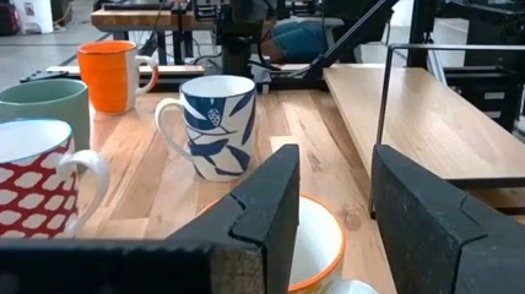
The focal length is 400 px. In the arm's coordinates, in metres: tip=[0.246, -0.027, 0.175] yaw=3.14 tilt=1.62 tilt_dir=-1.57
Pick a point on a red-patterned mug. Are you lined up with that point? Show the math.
Red-patterned mug: at (9, 163)
Spot straight below the gripper: below the picture
Gap right in the picture ≈ -0.215 m
Gap up in the picture ≈ 0.147 m
Picture right, in the arm's axes = (cos(yaw), sin(yaw)) = (cos(3.14), sin(3.14)) = (-1.000, 0.002)
Picture up, in the arm's axes = (-sin(yaw), cos(yaw)) = (-0.002, -1.000)
Move = gap right · picture right + gap up · picture up = -0.215 · (-1.000, 0.002) + 0.147 · (-0.002, -1.000) = (0.215, -0.147) m
New position = tip + move = (0.246, -0.027) + (0.215, -0.147) = (0.461, -0.174) m
Distance to move = √(0.215² + (-0.147)²) = 0.260 m
Lined up (within 0.02 m)? 0.260 ≥ 0.02, so no
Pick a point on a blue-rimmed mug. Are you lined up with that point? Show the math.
Blue-rimmed mug: at (216, 102)
Spot straight below the gripper: below the picture
Gap right in the picture ≈ -0.102 m
Gap up in the picture ≈ 0.293 m
Picture right, in the arm's axes = (cos(yaw), sin(yaw)) = (cos(3.14), sin(3.14)) = (-1.000, 0.002)
Picture up, in the arm's axes = (-sin(yaw), cos(yaw)) = (-0.002, -1.000)
Move = gap right · picture right + gap up · picture up = -0.102 · (-1.000, 0.002) + 0.293 · (-0.002, -1.000) = (0.101, -0.293) m
New position = tip + move = (0.246, -0.027) + (0.101, -0.293) = (0.347, -0.320) m
Distance to move = √(0.101² + (-0.293)²) = 0.310 m
Lined up (within 0.02 m)? 0.310 ≥ 0.02, so no
